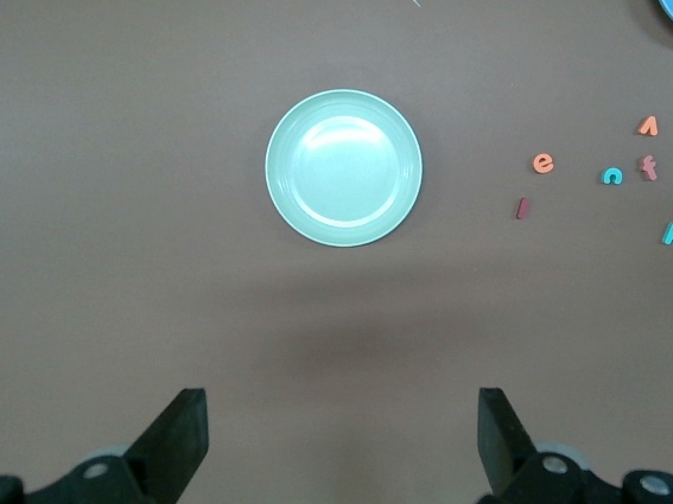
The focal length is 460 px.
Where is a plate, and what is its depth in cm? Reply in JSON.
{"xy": [343, 154], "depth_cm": 59.7}
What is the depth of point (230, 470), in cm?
65.4
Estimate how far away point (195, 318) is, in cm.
62.6
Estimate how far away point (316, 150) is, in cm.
59.5
